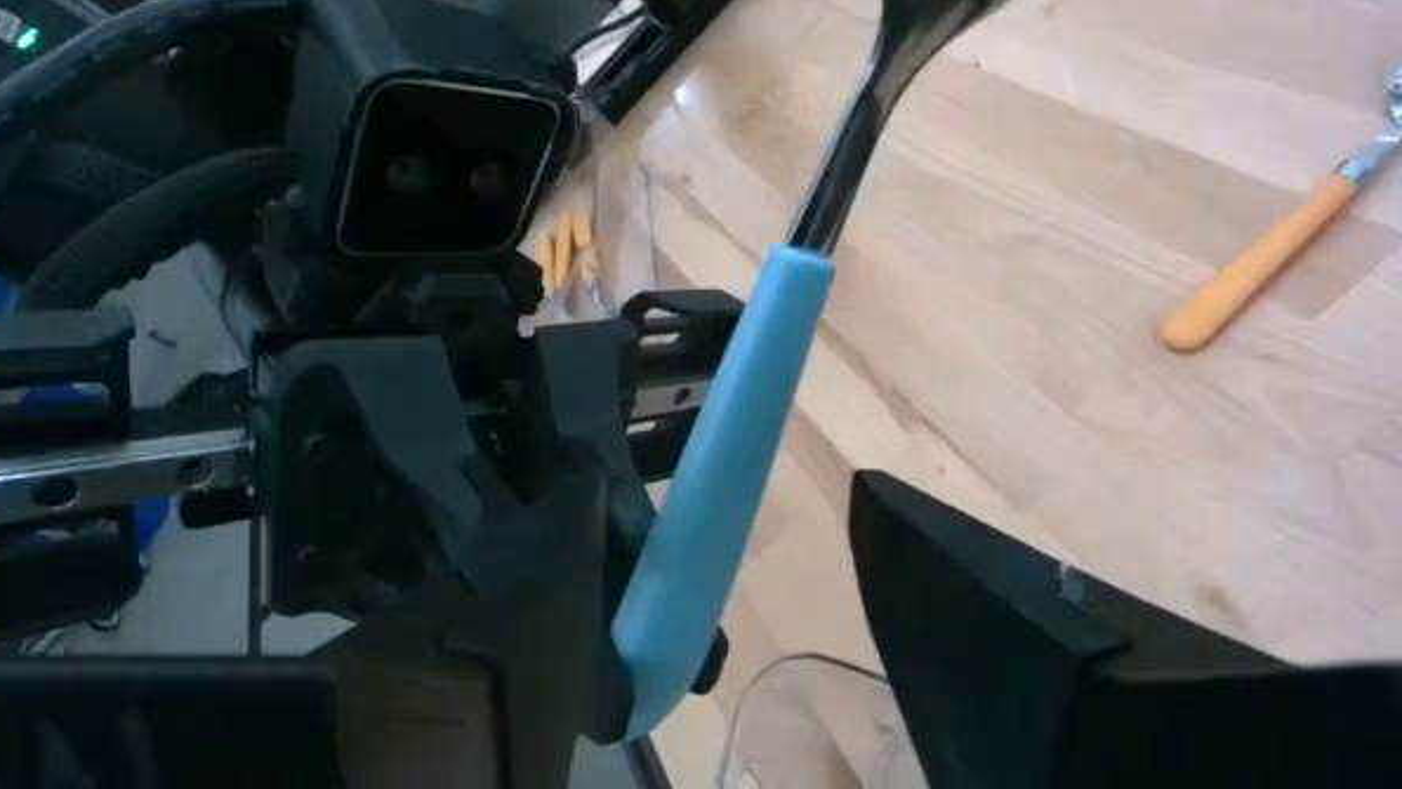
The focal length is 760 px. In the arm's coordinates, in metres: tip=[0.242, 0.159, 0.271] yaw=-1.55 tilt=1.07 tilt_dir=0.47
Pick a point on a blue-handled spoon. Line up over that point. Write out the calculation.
Blue-handled spoon: at (724, 448)
Where the gripper would land: (1133, 712)
Error right in the image ~ 0.001 m
Error up in the image ~ 0.007 m
Image right, in the arm's axes = (cos(yaw), sin(yaw)) = (cos(-1.55), sin(-1.55)) = (0.021, -1.000)
Image up, in the arm's axes = (-sin(yaw), cos(yaw)) = (1.000, 0.021)
Move = error right * image right + error up * image up = 0.001 * (0.021, -1.000) + 0.007 * (1.000, 0.021) = (0.007, -0.001) m
Target = tip + move = (0.242, 0.159) + (0.007, -0.001) = (0.249, 0.158) m
Length of the move = sqrt(0.007**2 + (-0.001)**2) = 0.007 m
Already lined up (within 0.02 m)? 0.007 < 0.02, so yes
